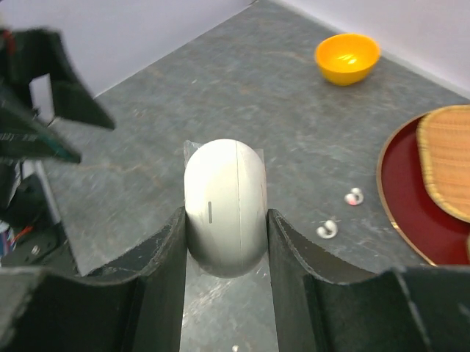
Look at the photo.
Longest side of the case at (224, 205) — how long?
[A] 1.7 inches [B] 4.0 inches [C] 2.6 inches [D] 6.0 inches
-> C
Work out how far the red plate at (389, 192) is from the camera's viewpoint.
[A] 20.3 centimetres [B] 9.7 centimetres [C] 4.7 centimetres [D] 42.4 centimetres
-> D
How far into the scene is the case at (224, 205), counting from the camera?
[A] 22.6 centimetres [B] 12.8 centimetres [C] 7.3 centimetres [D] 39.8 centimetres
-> B
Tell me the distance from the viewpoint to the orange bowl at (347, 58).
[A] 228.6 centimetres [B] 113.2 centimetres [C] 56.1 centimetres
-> C
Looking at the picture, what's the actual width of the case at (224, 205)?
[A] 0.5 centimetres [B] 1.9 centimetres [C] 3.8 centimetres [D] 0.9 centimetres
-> C
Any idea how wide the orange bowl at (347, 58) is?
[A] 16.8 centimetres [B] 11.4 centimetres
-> B
